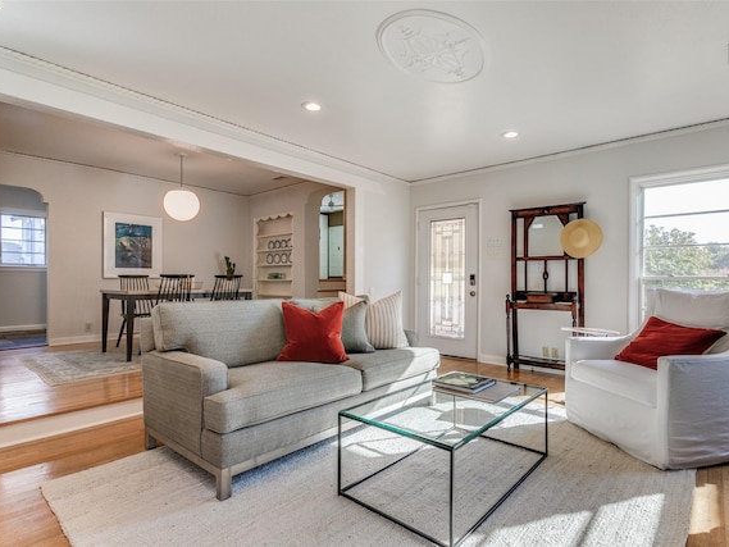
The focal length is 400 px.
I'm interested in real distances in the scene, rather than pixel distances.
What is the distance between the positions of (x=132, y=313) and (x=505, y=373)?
13.0 ft

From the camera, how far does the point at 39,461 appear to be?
2.33 m

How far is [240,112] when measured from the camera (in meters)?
3.35

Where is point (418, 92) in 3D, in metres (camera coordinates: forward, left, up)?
(2.92, -0.40, 1.32)

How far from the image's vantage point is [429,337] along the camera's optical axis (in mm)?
5393

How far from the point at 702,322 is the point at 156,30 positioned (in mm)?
3731

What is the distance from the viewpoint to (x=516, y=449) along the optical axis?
2386 mm

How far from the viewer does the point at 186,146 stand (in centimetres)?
348

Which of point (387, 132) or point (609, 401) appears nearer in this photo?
point (609, 401)

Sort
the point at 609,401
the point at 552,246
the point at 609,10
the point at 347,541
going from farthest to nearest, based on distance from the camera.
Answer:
the point at 552,246
the point at 609,401
the point at 609,10
the point at 347,541

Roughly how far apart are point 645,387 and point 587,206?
2413 millimetres

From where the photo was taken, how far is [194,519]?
1739 millimetres

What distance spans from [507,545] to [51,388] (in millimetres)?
3504

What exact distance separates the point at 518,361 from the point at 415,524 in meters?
2.97

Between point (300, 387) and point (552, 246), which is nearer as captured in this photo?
point (300, 387)

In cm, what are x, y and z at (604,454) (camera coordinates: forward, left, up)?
(229, -141, -106)

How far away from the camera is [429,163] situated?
4.71 meters

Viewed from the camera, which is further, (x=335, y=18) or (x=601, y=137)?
(x=601, y=137)

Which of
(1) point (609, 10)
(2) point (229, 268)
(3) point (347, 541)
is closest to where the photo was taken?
(3) point (347, 541)

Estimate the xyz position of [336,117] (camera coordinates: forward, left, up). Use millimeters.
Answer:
(3421, 232, 1325)

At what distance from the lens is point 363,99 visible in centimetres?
307

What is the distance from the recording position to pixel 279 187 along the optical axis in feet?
22.4

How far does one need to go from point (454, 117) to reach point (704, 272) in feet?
8.50
